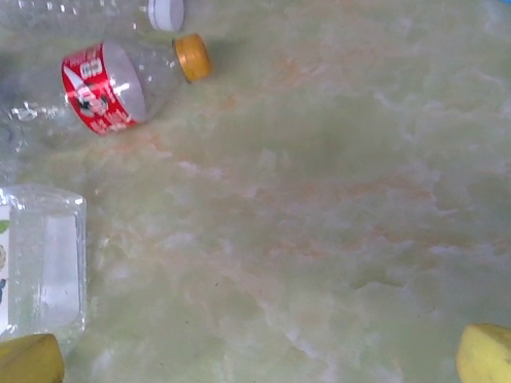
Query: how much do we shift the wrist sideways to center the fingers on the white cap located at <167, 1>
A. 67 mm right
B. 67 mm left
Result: B. 67 mm left
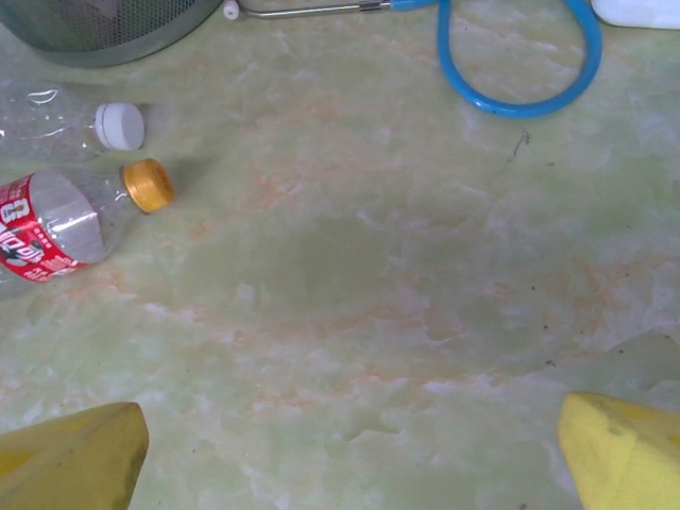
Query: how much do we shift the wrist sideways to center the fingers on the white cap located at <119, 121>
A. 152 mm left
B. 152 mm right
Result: A. 152 mm left
